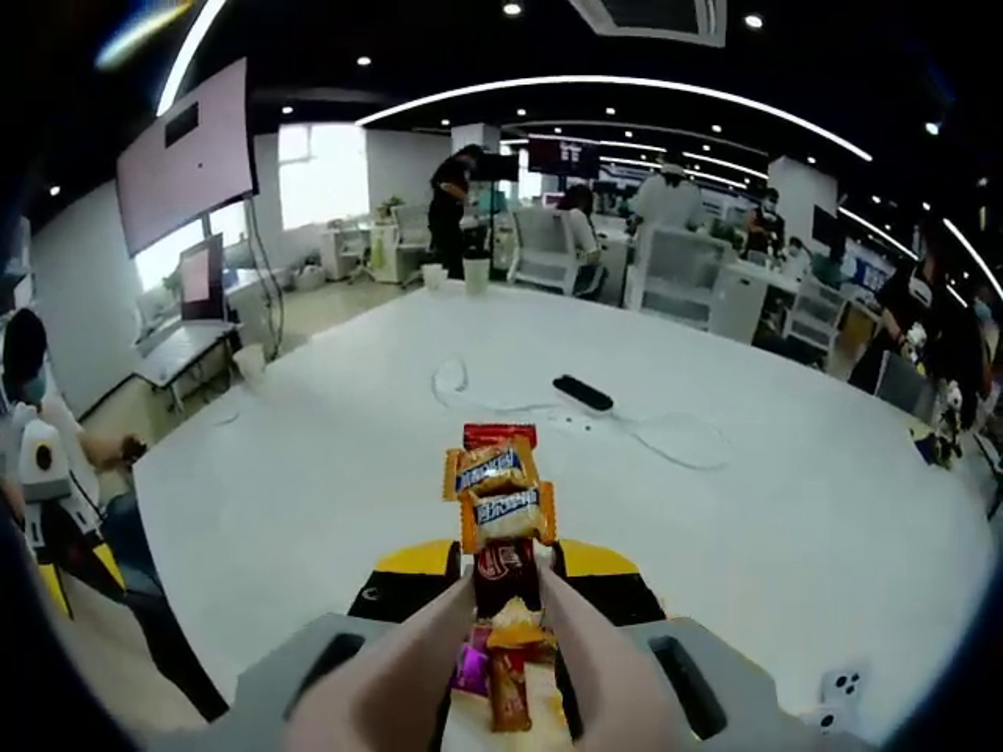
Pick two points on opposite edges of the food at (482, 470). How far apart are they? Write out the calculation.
Real size: about 4.0 cm
Endpoints: (443, 478), (532, 460)
Size in pixels = sqrt((532 - 443)^2 + (478 - 460)^2) = 91 px
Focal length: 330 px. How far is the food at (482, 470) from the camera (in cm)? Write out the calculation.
Distance from the camera = focal length * real size / size in pixels = 330 * 4.0 / 91 = 14.5 cm
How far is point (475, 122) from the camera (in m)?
4.448
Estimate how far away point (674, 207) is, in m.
1.712
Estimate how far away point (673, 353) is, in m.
0.714
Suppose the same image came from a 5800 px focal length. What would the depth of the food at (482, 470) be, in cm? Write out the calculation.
Distance from the camera = focal length * real size / size in pixels = 5800 * 4.0 / 91 = 254.9 cm
